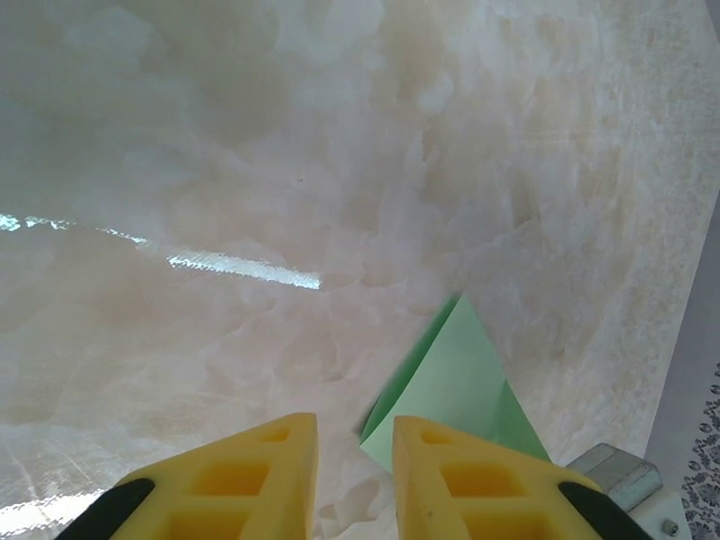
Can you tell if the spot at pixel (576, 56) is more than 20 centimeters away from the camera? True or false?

true

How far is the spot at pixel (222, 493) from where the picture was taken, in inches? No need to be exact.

3 inches

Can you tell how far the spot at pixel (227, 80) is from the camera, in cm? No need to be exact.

14 centimeters

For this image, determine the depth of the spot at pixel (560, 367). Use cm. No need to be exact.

36 centimeters

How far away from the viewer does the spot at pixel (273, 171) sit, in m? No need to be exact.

0.16 meters

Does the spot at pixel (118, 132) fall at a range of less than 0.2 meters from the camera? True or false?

true

